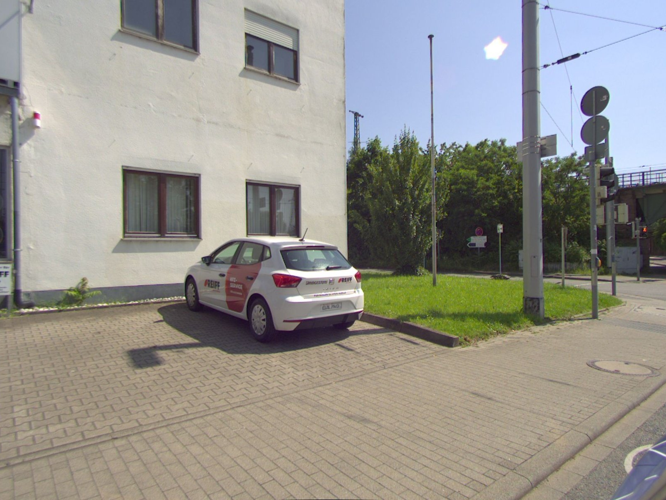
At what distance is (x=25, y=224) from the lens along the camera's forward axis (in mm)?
7516

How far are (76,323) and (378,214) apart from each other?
40.1ft

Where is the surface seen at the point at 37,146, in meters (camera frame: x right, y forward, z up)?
(-5.52, 7.66, 1.85)

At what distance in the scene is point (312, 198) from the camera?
11.8 metres

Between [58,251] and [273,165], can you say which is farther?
[273,165]

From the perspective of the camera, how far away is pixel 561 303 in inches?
368

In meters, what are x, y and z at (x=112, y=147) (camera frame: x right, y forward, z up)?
(-4.55, 8.49, 2.03)

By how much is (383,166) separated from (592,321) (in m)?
11.0

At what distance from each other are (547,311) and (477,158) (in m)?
25.4

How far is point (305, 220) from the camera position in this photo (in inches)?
457

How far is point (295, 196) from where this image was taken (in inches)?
453

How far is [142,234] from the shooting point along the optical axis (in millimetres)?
8925

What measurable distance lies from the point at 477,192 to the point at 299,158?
66.1 feet

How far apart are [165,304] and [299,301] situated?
13.0ft

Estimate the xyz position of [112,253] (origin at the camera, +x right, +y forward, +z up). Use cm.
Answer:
(-454, 848, -6)

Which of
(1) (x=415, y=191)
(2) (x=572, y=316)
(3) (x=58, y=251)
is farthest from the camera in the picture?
(1) (x=415, y=191)

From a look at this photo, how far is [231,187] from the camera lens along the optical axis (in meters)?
10.2

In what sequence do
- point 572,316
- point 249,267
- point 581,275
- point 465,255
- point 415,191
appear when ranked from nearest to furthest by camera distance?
1. point 249,267
2. point 572,316
3. point 415,191
4. point 581,275
5. point 465,255

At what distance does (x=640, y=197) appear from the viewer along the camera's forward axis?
2983 cm

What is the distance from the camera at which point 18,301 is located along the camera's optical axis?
722cm

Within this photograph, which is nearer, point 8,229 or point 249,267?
point 249,267

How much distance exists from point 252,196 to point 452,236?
22.4 m

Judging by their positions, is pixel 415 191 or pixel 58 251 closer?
pixel 58 251
